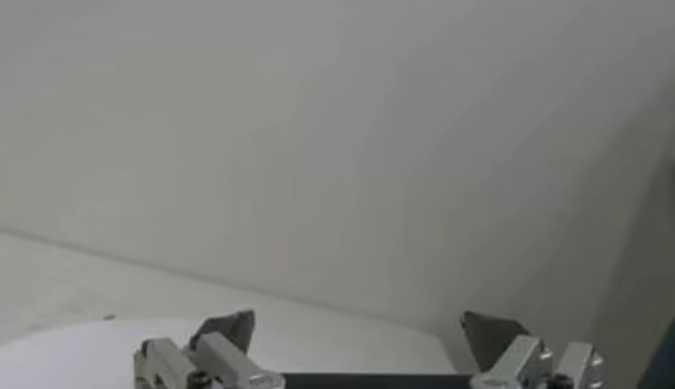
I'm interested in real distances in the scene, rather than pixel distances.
Input: Distance, pixel (615, 60) to pixel (83, 336)?
Output: 58.9 cm
Input: How far is pixel (83, 336) from me, looking through this camera?
Output: 39.9 cm
Input: Give an estimate of the distance between pixel (37, 17) and pixel (386, 291).
Output: 50.1 cm
Input: In three-dimensional space, how far apart are pixel (97, 140) and pixel (654, 221)?
Output: 64.8 cm
Input: What depth would a depth sensor at the camera report for pixel (97, 140)?
Output: 61.6 cm
Input: From this vantage point, how far off is pixel (654, 221)?
Output: 63.0 cm
Input: Quick one: depth of pixel (386, 291)?
Output: 64.4 cm
